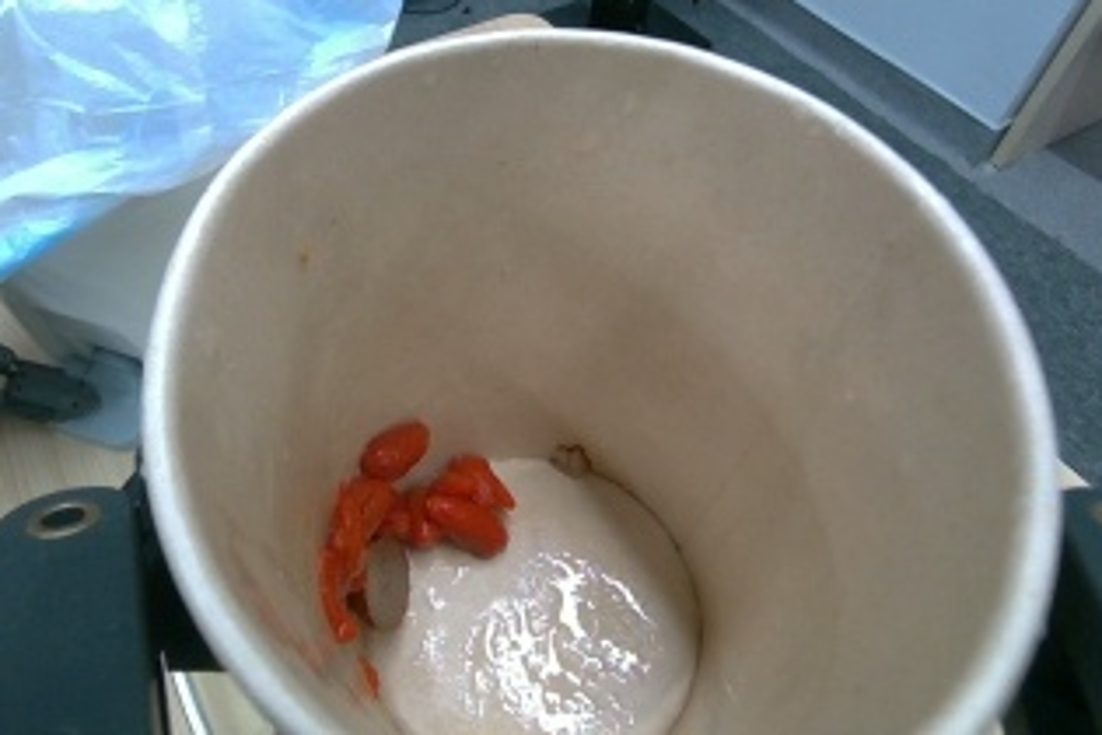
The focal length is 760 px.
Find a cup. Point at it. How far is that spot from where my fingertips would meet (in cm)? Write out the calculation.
Where the fingertips would meet: at (541, 359), depth ≈ 11.2 cm
Cup: at (557, 239), depth ≈ 11.8 cm
Ahead = object depth - fingertip depth = 11.8 - 11.2 = 0.6 cm
Right of the fingertips ≈ 0.3 cm
Down from the fingertips ≈ -1.8 cm
Straight-line distance = sqrt(ahead^2 + right^2 + down^2) = sqrt(0.6^2 + 0.3^2 + (-1.8)^2) = 1.9 cm
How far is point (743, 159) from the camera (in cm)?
9.3
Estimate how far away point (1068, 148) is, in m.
1.465
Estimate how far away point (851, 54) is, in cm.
158.1
